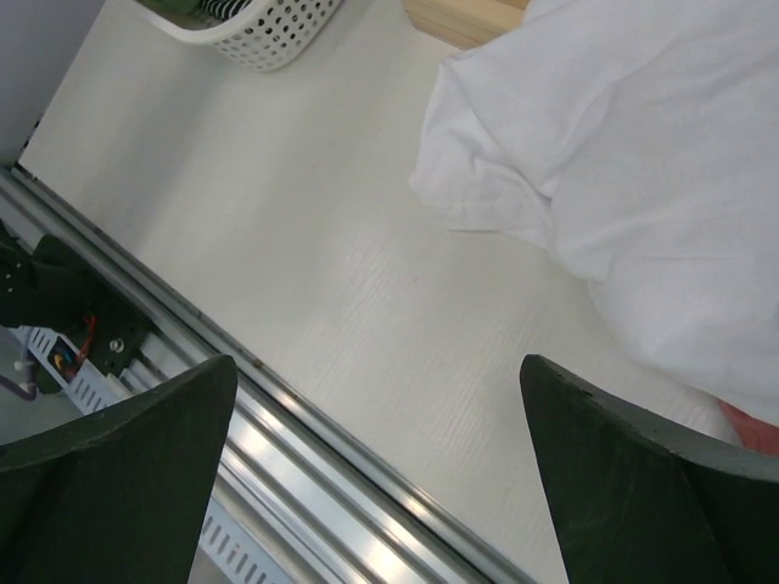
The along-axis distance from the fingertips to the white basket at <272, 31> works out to 343 millimeters.
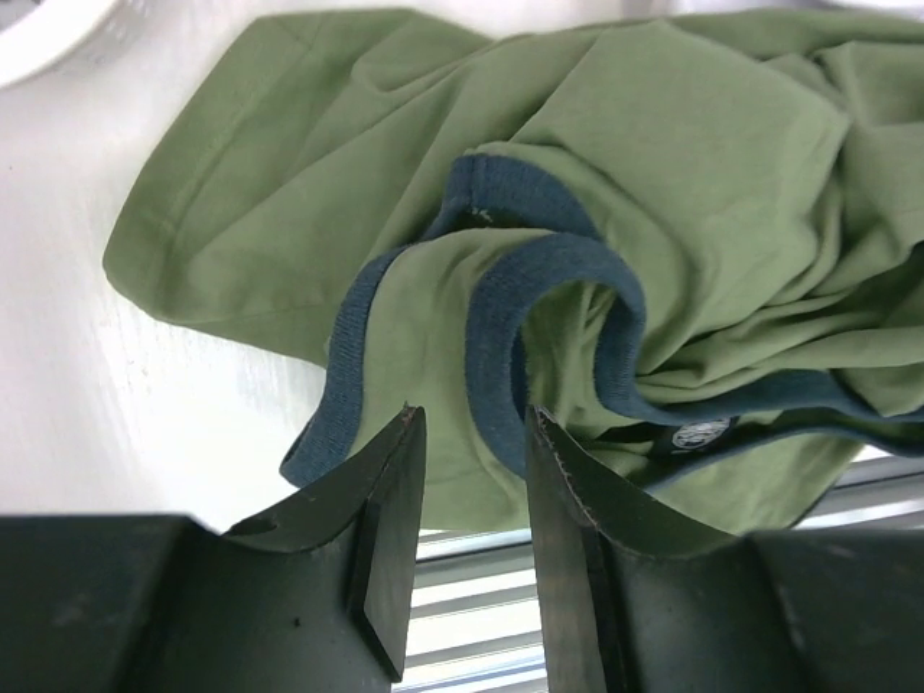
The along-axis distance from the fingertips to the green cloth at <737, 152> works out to 79 millimeters.
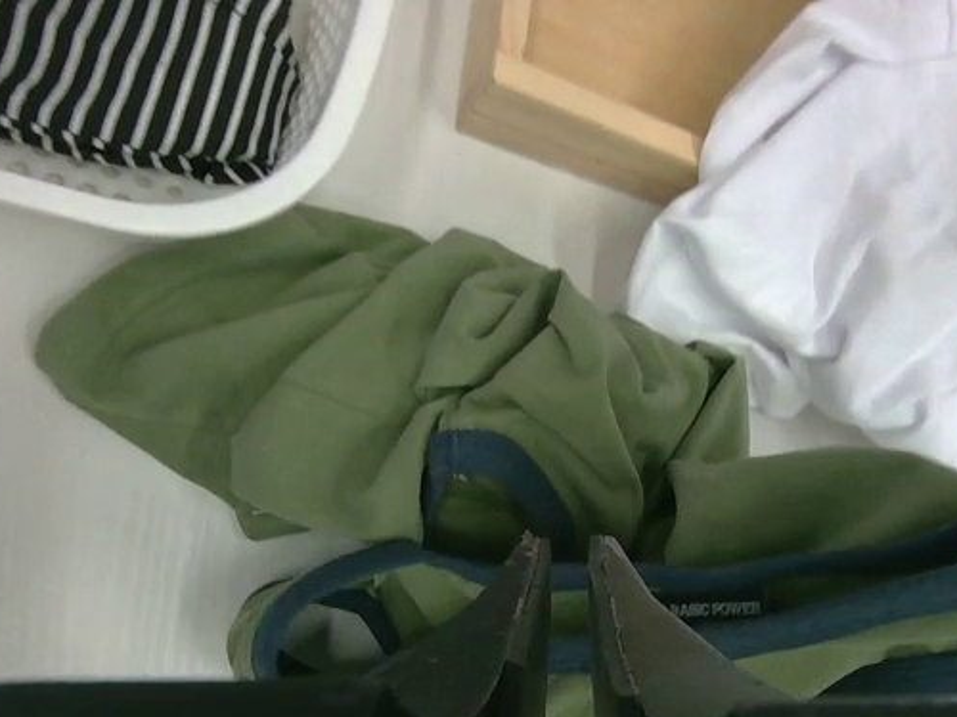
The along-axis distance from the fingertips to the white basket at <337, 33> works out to 233 millimeters.
